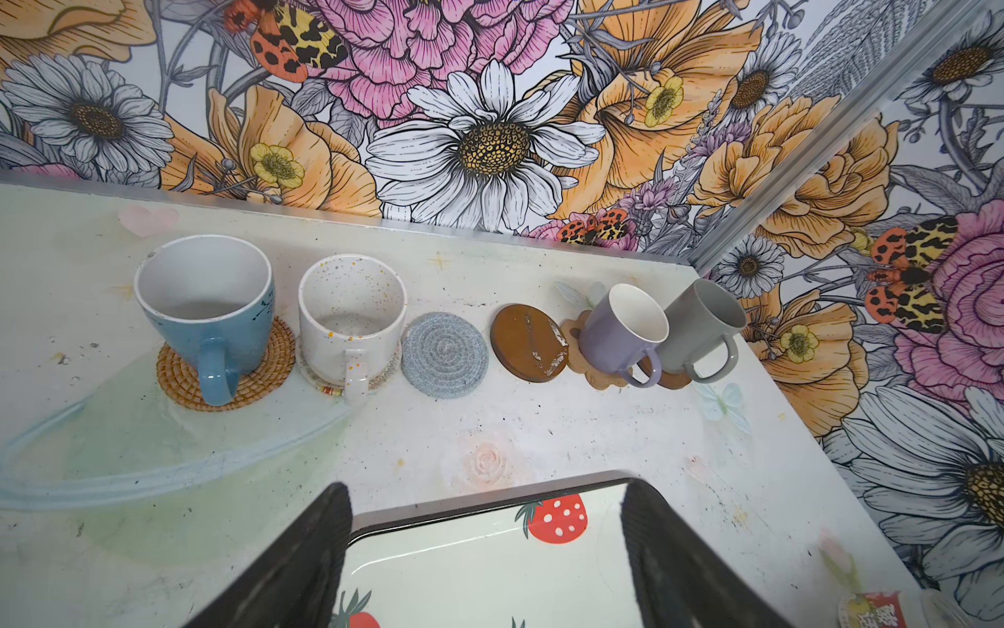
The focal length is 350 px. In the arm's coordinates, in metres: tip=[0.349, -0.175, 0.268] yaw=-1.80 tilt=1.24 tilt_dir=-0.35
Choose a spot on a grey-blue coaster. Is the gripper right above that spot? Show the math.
Grey-blue coaster: pixel (445, 354)
Where the gripper would land: (374, 606)
Error right in the image ≈ 0.035 m
Error up in the image ≈ 0.220 m
Image right, in the arm's axes = (cos(yaw), sin(yaw)) = (cos(-1.80), sin(-1.80)) = (-0.227, -0.974)
Image up, in the arm's axes = (-sin(yaw), cos(yaw)) = (0.974, -0.227)
Move = error right × image right + error up × image up = 0.035 × (-0.227, -0.974) + 0.220 × (0.974, -0.227) = (0.206, -0.084) m
Goal = tip + move = (0.349, -0.175) + (0.206, -0.084) = (0.555, -0.259) m
Distance to move = √(0.206² + (-0.084)²) = 0.222 m
Lined up (within 0.02 m)? 0.222 ≥ 0.02, so no
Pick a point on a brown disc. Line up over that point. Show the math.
Brown disc: pixel (529, 343)
Where the gripper would land: (374, 606)
Error right in the image ≈ 0.145 m
Error up in the image ≈ 0.256 m
Image right, in the arm's axes = (cos(yaw), sin(yaw)) = (cos(-1.80), sin(-1.80)) = (-0.227, -0.974)
Image up, in the arm's axes = (-sin(yaw), cos(yaw)) = (0.974, -0.227)
Move = error right × image right + error up × image up = 0.145 × (-0.227, -0.974) + 0.256 × (0.974, -0.227) = (0.216, -0.199) m
Goal = tip + move = (0.349, -0.175) + (0.216, -0.199) = (0.565, -0.374) m
Distance to move = √(0.216² + (-0.199)²) = 0.294 m
Lined up before the move (within 0.02 m)? 0.294 ≥ 0.02, so no
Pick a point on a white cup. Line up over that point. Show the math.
White cup: pixel (351, 321)
Where the gripper would land: (374, 606)
Error right in the image ≈ -0.075 m
Error up in the image ≈ 0.225 m
Image right, in the arm's axes = (cos(yaw), sin(yaw)) = (cos(-1.80), sin(-1.80)) = (-0.227, -0.974)
Image up, in the arm's axes = (-sin(yaw), cos(yaw)) = (0.974, -0.227)
Move = error right × image right + error up × image up = -0.075 × (-0.227, -0.974) + 0.225 × (0.974, -0.227) = (0.236, 0.022) m
Goal = tip + move = (0.349, -0.175) + (0.236, 0.022) = (0.585, -0.153) m
Distance to move = √(0.236² + 0.022²) = 0.237 m
Lined up before the move (within 0.02 m)? 0.237 ≥ 0.02, so no
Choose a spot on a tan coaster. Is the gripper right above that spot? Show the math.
Tan coaster: pixel (260, 374)
Where the gripper would land: (374, 606)
Error right in the image ≈ -0.139 m
Error up in the image ≈ 0.157 m
Image right, in the arm's axes = (cos(yaw), sin(yaw)) = (cos(-1.80), sin(-1.80)) = (-0.227, -0.974)
Image up, in the arm's axes = (-sin(yaw), cos(yaw)) = (0.974, -0.227)
Move = error right × image right + error up × image up = -0.139 × (-0.227, -0.974) + 0.157 × (0.974, -0.227) = (0.184, 0.100) m
Goal = tip + move = (0.349, -0.175) + (0.184, 0.100) = (0.533, -0.075) m
Distance to move = √(0.184² + 0.100²) = 0.209 m
Lined up (within 0.02 m)? 0.209 ≥ 0.02, so no
